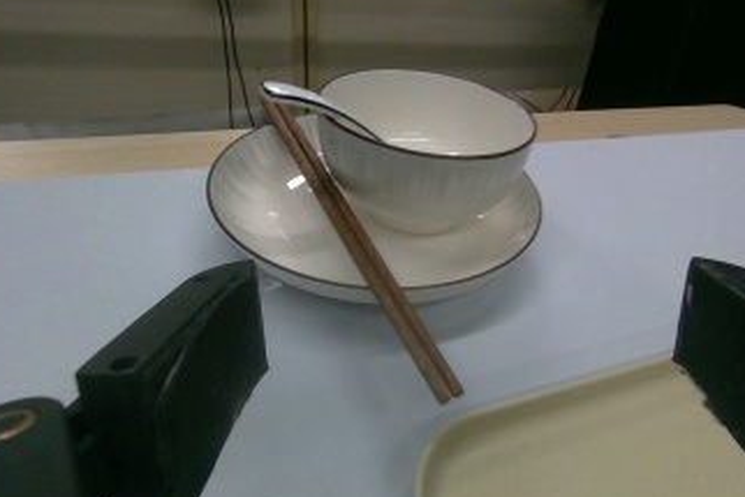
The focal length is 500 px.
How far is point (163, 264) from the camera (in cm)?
25.1
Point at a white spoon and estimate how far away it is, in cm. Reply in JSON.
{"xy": [283, 93], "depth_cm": 21.8}
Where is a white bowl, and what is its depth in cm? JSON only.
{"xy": [429, 176], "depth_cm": 22.7}
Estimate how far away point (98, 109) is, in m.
1.201
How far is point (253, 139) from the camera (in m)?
0.303
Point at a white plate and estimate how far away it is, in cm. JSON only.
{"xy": [267, 211], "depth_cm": 28.3}
